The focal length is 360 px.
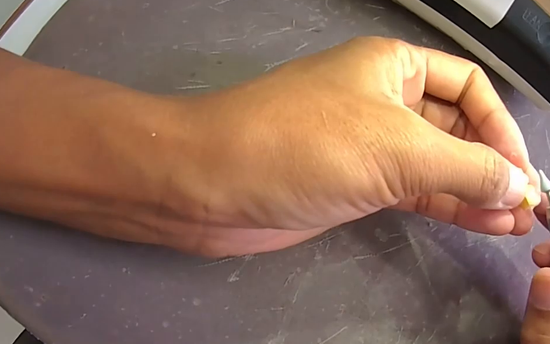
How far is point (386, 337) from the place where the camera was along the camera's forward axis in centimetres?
15.4

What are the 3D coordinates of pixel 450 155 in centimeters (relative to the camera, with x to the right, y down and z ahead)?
(4.8, -0.6, 9.1)

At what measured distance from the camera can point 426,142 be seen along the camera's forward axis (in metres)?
0.09

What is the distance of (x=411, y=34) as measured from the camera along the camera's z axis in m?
0.18

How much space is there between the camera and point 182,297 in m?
0.14

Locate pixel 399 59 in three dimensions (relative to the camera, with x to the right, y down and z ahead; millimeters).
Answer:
(43, -41, 118)

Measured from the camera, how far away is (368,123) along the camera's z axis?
88 mm

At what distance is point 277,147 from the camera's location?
0.09 m

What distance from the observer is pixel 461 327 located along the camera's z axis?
161 mm

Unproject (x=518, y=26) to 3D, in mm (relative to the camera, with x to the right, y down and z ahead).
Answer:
(117, -79, 138)

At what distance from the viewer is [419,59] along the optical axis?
12.2 centimetres

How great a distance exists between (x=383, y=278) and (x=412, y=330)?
0.03 m

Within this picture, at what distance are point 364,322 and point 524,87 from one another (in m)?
0.16

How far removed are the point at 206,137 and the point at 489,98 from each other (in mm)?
104

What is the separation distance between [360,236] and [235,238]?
0.07 meters

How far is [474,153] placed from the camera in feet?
0.31
